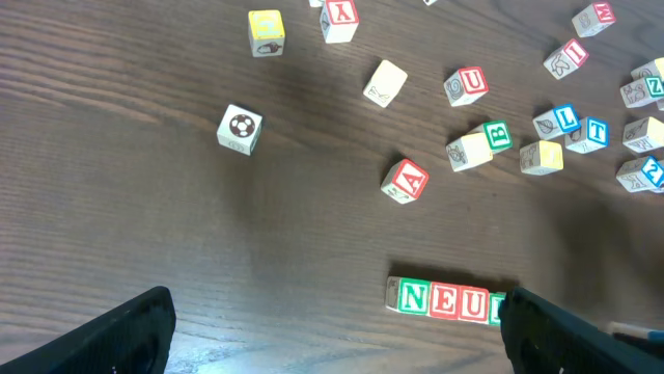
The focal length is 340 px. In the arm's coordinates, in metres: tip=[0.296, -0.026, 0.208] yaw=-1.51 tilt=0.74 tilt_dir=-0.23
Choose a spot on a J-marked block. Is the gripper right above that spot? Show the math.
J-marked block: pixel (239, 133)
Where the gripper would land: (270, 281)
Error right in the picture ~ -0.036 m
Error up in the picture ~ 0.122 m
Picture right, in the arm's axes = (cos(yaw), sin(yaw)) = (cos(-1.51), sin(-1.51)) = (0.061, -0.998)
Picture up, in the arm's axes = (-sin(yaw), cos(yaw)) = (0.998, 0.061)
Move = error right * picture right + error up * picture up = -0.036 * (0.061, -0.998) + 0.122 * (0.998, 0.061) = (0.120, 0.043) m
Goal = tip + move = (0.296, -0.026) + (0.120, 0.043) = (0.416, 0.017) m
Length of the move = sqrt(0.120**2 + 0.043**2) = 0.127 m
Lined up (within 0.02 m)? 0.127 >= 0.02, so no
